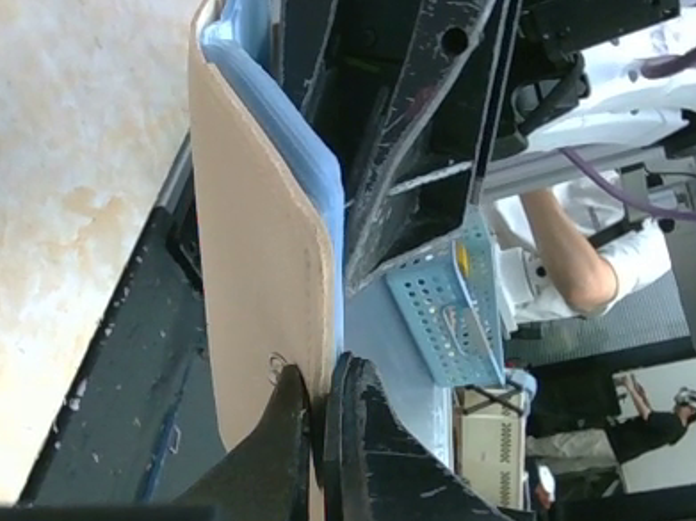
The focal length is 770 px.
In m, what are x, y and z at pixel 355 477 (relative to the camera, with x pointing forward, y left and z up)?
(0.090, -0.001, -0.025)

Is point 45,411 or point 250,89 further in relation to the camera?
point 45,411

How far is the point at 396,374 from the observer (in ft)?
2.66

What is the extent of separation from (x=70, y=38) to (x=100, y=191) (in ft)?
0.28

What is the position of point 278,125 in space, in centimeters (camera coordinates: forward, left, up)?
(13.0, 1.2, 2.3)

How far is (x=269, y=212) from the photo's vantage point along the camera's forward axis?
129 mm

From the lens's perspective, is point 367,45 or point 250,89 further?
point 367,45

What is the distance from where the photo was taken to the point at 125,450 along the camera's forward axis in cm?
35.8

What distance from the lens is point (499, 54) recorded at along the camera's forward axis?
25.1 cm

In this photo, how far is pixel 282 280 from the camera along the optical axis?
130 mm

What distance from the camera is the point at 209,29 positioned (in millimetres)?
161

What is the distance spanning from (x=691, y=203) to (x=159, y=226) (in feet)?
2.71

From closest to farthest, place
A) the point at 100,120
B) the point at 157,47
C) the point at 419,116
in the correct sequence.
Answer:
the point at 419,116
the point at 100,120
the point at 157,47

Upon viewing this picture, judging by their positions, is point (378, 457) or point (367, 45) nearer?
point (378, 457)

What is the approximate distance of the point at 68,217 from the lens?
367 mm

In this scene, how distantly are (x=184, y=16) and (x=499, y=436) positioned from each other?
281.2 centimetres

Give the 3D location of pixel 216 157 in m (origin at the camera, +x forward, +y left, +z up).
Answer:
(0.142, 0.024, 0.019)

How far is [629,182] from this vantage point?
102.7cm

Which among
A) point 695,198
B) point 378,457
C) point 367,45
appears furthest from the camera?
point 695,198

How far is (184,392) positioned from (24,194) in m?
0.14

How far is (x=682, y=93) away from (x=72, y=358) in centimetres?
37.0

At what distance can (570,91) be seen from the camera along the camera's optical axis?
380 millimetres

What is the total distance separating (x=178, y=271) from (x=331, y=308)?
34.1cm
